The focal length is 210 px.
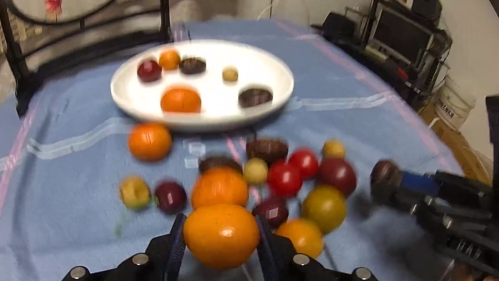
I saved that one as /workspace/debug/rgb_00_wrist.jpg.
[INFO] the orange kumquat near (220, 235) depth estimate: 9.3 cm
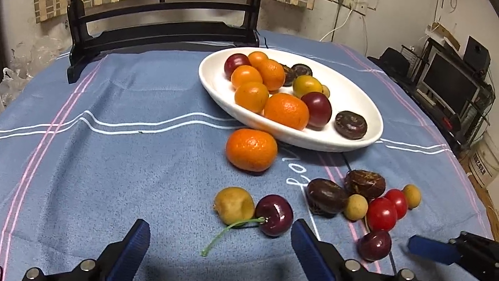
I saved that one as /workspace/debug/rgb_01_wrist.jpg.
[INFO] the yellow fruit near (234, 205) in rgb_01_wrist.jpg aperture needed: 2.7 cm
